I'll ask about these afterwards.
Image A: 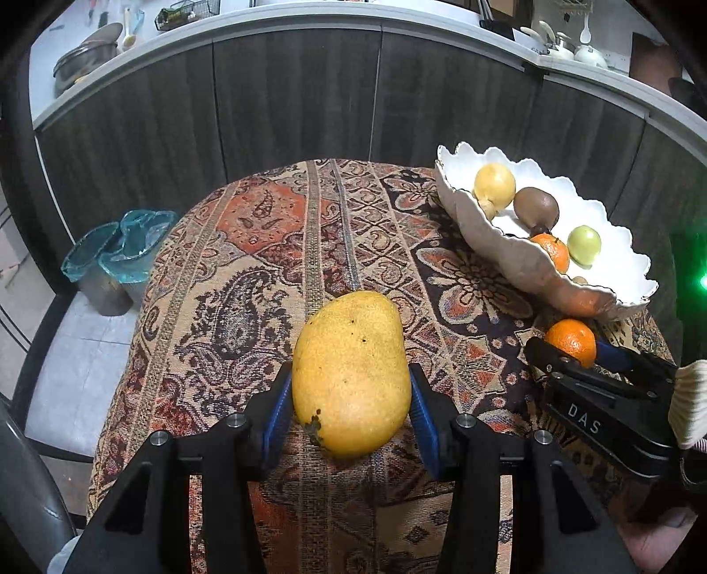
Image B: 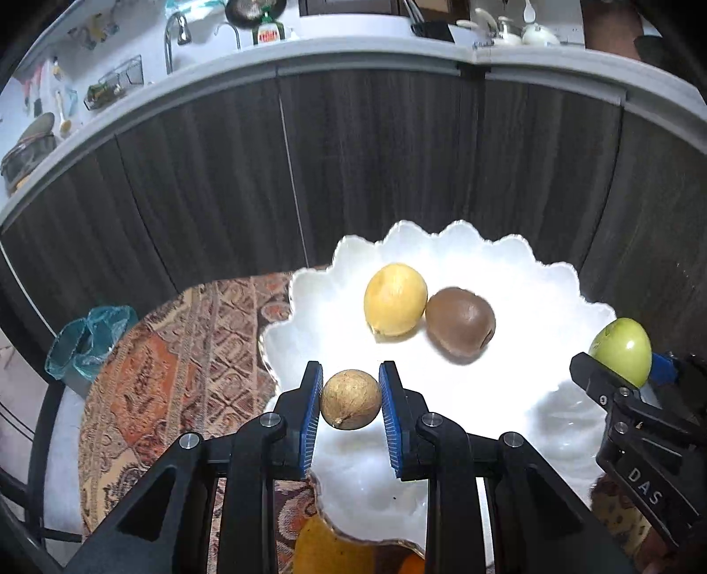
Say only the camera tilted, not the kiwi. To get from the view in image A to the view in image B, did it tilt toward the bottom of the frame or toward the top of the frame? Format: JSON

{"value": "toward the top of the frame"}

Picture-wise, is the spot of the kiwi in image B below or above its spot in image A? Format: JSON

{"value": "below"}

